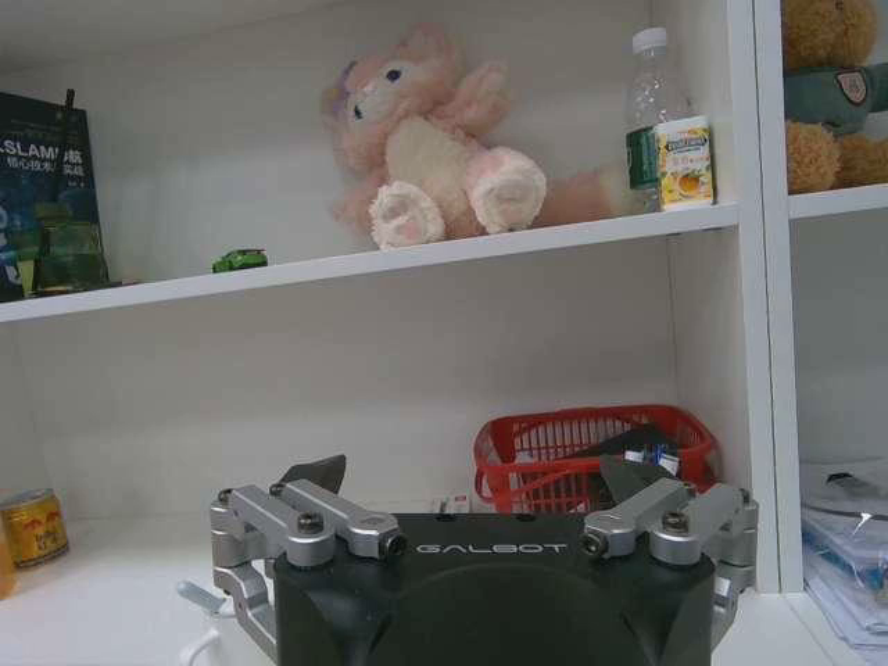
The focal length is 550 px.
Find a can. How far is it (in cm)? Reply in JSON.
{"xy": [32, 514], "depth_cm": 70.9}
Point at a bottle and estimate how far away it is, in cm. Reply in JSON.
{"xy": [658, 100], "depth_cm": 52.5}
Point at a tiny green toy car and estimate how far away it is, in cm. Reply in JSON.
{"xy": [254, 257], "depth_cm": 57.4}
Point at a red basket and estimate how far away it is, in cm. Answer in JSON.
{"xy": [550, 484], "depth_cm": 55.7}
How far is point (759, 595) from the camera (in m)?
0.485
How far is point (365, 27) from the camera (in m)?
0.685
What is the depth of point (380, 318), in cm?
74.3
